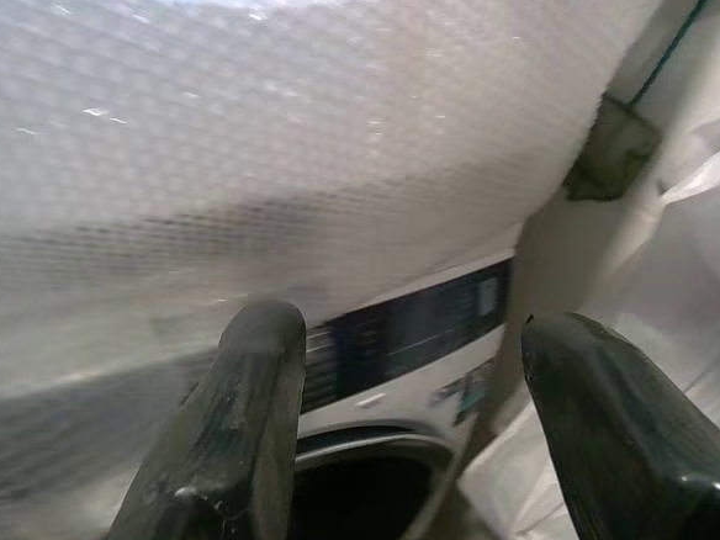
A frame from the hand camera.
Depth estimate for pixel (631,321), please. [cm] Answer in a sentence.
Along the camera's viewing axis, pixel (631,321) is 40.1 cm out.
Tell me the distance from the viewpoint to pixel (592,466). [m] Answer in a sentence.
From the lens, pixel (592,466) is about 0.071 m away.
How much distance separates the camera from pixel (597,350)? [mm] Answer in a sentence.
Pixel (597,350) is at a depth of 76 mm.
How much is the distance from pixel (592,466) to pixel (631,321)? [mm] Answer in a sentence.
The real-world distance between pixel (592,466) and pixel (631,321) is approximately 380 mm.
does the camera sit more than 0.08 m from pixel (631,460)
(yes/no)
no
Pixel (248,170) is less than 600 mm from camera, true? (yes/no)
yes
